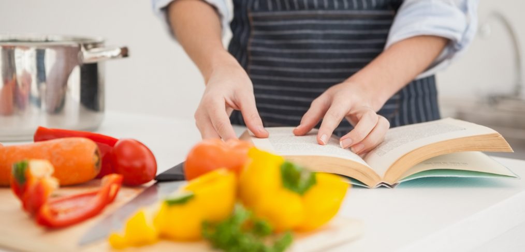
[request] What's the real length of the open book, longest dimension?
A) 0.345 m B) 0.167 m
[reply] A
[request] Tell me how long the sliced red pepper @ (79,204) is, end to end.
A) 0.171 m B) 0.092 m
[reply] B
[request] nearer the camera? the book page @ (419,140) or the kitchen knife
A) the kitchen knife B) the book page
[reply] A
[request] What is the distance between the camera and the sliced red pepper @ (79,204)?
A) 0.576 m B) 0.933 m C) 0.220 m D) 0.356 m
[reply] B
